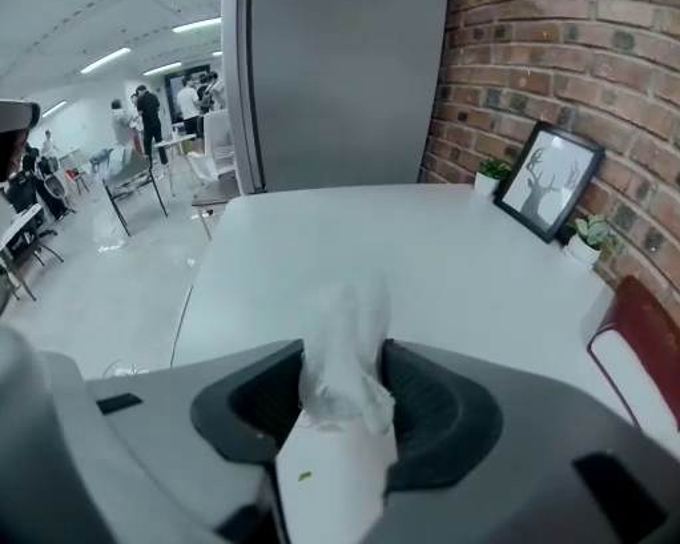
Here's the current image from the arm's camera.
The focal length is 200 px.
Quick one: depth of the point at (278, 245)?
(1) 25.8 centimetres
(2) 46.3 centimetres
1
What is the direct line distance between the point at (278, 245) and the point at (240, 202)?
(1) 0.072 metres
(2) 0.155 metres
2
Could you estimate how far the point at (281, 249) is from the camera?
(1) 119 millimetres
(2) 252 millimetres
2
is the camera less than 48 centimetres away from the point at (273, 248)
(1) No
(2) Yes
2
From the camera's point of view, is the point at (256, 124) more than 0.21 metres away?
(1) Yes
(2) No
1
